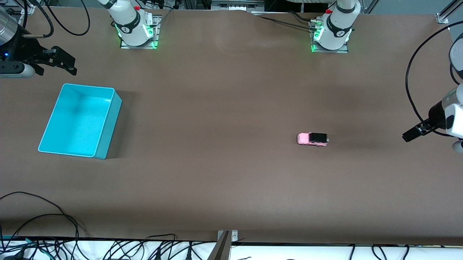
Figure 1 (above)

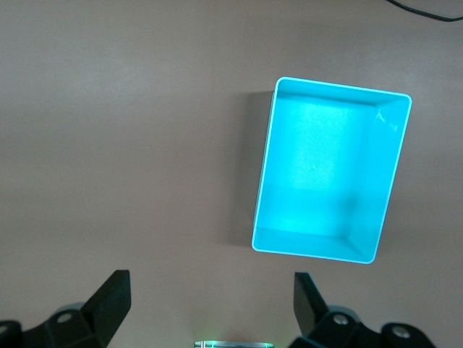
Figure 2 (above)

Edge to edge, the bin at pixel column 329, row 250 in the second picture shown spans 25.3 centimeters.
